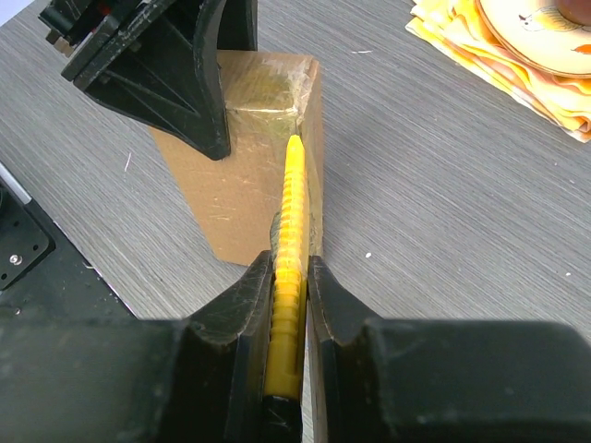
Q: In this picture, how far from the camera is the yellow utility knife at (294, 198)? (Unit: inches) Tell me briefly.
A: The yellow utility knife at (294, 198) appears at a camera distance of 5.3 inches.
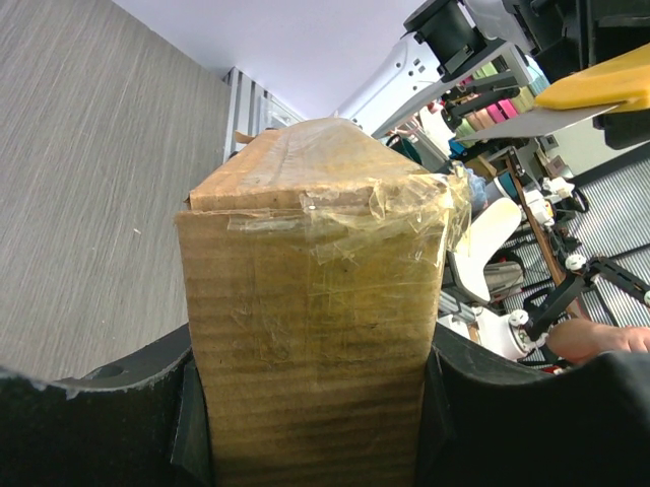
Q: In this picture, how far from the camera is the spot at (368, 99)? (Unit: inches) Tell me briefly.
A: The spot at (368, 99) appears at a camera distance of 18.7 inches.
